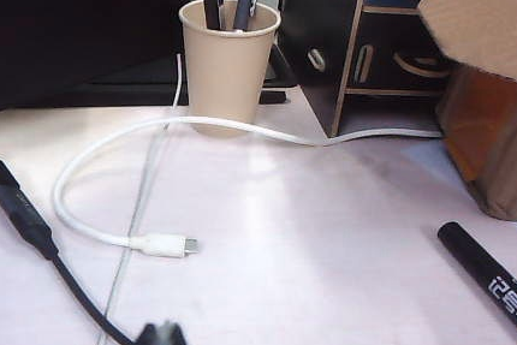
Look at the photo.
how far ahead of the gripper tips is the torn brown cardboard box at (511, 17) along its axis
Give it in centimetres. 22.6
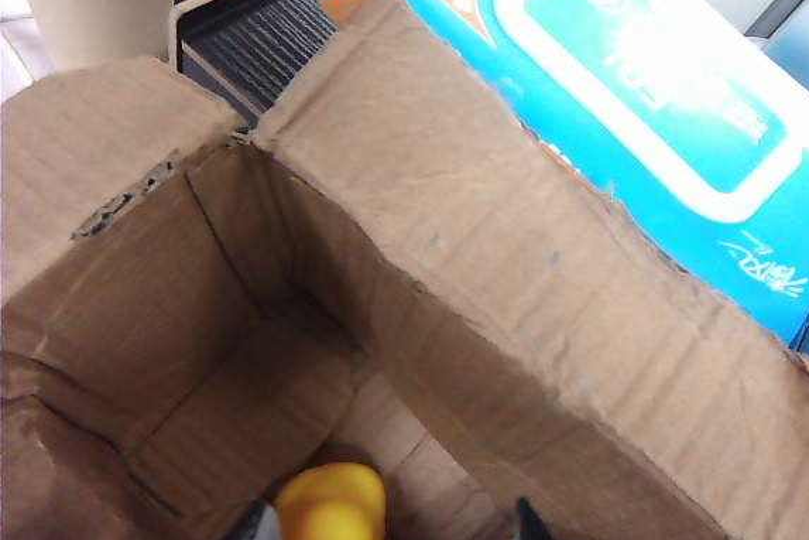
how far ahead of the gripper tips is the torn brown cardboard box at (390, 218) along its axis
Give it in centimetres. 8.8
